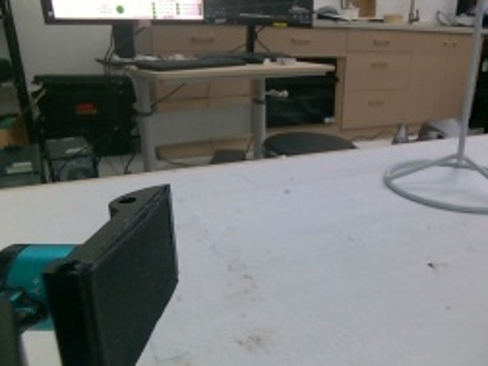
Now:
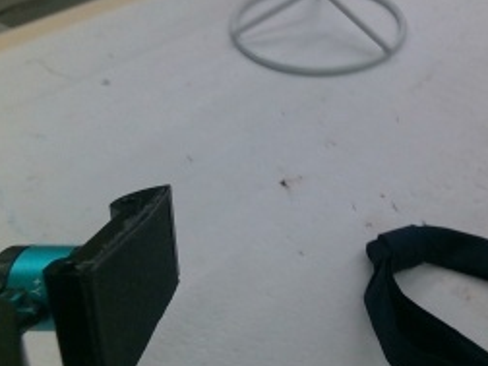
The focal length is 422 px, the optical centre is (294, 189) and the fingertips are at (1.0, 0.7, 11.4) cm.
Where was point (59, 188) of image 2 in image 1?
[248, 237]
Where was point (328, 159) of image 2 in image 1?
[470, 258]
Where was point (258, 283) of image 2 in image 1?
[409, 319]
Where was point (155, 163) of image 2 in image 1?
[323, 237]
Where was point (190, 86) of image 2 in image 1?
[352, 202]
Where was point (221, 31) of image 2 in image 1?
[376, 178]
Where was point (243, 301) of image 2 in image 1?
[395, 327]
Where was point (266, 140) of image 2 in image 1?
[414, 239]
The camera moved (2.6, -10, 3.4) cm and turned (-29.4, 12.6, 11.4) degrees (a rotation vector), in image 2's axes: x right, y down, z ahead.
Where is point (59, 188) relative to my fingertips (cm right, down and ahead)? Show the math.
Same point in image 1: (248, 237)
Lens distortion: small
Corrected for the turn = (248, 237) rotated by (29.4, -12.6, -11.4) degrees = (130, 28)
Disparity in y = 28 − 188 = -160 px
Pixels from centre = 28 − 189 = -161 px
Depth = (focal length × move down − pixels from centre × move ahead) ÷ disparity = (422 × (-10) − (-161) × 3.4) ÷ (-160) = (-4220 − (-547.4)) ÷ (-160) = -3672.6 ÷ (-160) = 23.0 cm
Right of the camera ≈ -13.0 cm
Down from the camera ≈ -0.1 cm
From the fingertips = (right, down, depth) − fingertips = (-13.0, -0.1, 23.0) − (1.0, 0.7, 11.4) = (-14.0, -0.8, 11.6) cm
Is that point where the fingertips would close? no
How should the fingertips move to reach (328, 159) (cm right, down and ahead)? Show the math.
Same point in image 1: (470, 258)
Lens distortion: small
Corrected for the turn = (470, 258) rotated by (29.4, -12.6, -11.4) degrees = (363, 10)
Disparity in y = 10 − 159 = -149 px
Pixels from centre = 10 − 189 = -179 px
Depth = (focal length × move down − pixels from centre × move ahead) ÷ disparity = (422 × (-10) − (-179) × 3.4) ÷ (-149) = (-4220 − (-608.6)) ÷ (-149) = -3611.4 ÷ (-149) = 24.2 cm
Right of the camera = (x − centre x) × depth ÷ focal length = (328 − 294) × 24.2 ÷ 422 = 1.9 cm
Down from the camera = (y − centre y) × depth ÷ focal length = (159 − 189) × 24.2 ÷ 422 = -1.7 cm
From the fingertips = (right, down, depth) − fingertips = (1.9, -1.7, 24.2) − (1.0, 0.7, 11.4) = (0.9, -2.4, 12.8) cm
Is that point where the fingertips would close? no
